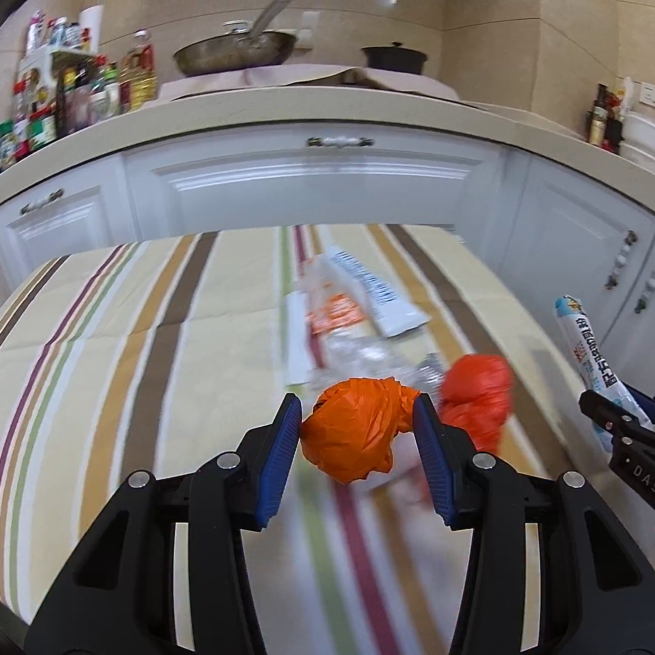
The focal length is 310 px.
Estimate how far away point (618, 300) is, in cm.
42.1
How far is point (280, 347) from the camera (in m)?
0.251
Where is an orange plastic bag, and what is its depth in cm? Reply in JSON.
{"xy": [355, 419], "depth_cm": 11.5}
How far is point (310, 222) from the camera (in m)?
0.578
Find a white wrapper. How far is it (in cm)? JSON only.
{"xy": [599, 376], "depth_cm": 16.9}
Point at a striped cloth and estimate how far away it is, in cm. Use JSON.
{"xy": [129, 357], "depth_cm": 22.4}
